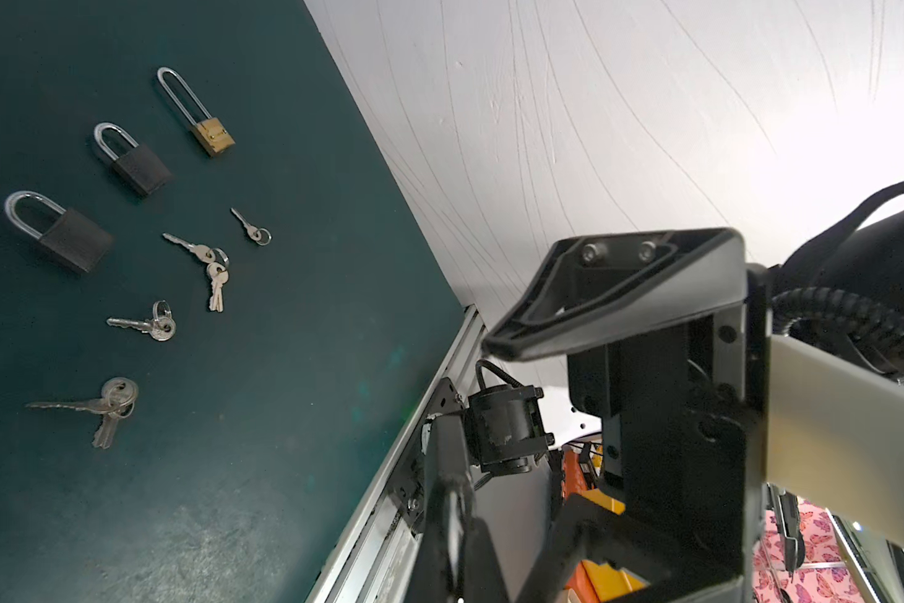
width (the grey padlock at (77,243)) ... 0.027 metres
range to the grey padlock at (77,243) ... 0.258 metres
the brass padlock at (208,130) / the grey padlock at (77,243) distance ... 0.158 metres
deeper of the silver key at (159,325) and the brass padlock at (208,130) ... The brass padlock
